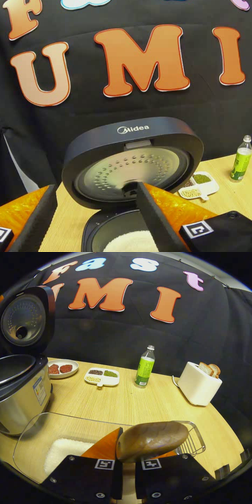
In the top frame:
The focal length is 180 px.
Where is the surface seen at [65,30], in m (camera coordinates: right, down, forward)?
(-0.243, -0.471, 0.601)

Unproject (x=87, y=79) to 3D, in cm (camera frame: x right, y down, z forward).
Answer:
(-15.7, -22.4, 68.6)

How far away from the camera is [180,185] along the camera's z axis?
329mm

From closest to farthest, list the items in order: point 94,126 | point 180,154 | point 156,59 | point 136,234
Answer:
point 180,154 < point 136,234 < point 156,59 < point 94,126

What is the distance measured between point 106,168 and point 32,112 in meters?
0.75

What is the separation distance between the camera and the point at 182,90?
2.199ft

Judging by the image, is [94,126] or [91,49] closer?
[91,49]

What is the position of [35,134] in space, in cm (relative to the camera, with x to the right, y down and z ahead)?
(-53.5, 6.6, 91.8)

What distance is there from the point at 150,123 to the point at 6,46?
2.903 feet

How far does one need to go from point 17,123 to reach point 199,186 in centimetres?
98.6

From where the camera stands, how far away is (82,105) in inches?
29.14

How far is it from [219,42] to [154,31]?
301 millimetres

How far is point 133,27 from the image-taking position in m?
0.58

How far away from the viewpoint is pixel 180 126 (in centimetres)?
22.4

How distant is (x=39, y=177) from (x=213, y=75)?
1213mm

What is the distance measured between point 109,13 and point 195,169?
68.8 centimetres

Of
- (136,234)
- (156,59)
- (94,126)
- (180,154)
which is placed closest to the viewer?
(180,154)

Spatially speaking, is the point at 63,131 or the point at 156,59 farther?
the point at 63,131

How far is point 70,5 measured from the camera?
1.808 ft

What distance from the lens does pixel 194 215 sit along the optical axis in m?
0.10

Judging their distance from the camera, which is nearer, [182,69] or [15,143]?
[182,69]

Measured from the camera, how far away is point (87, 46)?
0.62m

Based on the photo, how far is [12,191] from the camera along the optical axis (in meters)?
0.82
